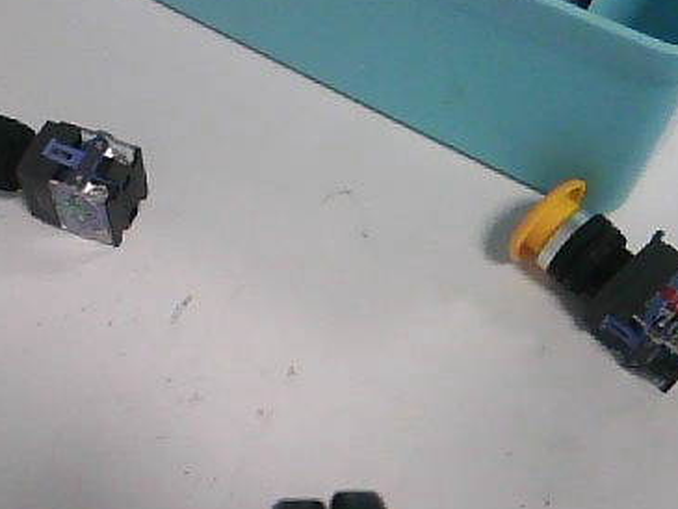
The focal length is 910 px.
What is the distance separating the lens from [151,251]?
374 millimetres

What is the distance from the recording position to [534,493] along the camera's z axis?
1.028 feet

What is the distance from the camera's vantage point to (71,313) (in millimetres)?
359

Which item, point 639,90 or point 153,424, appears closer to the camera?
point 639,90

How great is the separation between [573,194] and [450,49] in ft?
0.234

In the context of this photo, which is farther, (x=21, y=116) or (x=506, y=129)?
(x=21, y=116)

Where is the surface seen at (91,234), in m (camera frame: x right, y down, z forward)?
(-0.100, -0.008, 0.371)

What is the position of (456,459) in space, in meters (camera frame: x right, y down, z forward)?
(0.042, 0.073, 0.321)

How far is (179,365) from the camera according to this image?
0.346 metres

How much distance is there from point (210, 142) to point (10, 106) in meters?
0.094

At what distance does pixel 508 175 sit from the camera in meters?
0.382

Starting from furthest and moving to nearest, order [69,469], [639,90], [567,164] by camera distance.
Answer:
[567,164], [69,469], [639,90]

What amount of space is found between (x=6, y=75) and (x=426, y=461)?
262 mm

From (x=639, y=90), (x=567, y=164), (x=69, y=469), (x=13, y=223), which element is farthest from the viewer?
(x=13, y=223)

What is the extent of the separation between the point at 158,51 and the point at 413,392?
0.676 feet

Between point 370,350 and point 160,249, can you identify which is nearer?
point 370,350

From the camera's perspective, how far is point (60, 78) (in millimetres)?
423

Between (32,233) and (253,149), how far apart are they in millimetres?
98

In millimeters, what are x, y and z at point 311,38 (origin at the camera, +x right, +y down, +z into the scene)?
(-12, -91, 388)

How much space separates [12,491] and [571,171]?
0.238 m

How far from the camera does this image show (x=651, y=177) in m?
0.383

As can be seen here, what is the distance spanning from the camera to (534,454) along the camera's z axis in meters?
0.321

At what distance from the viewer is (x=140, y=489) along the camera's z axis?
1.049ft
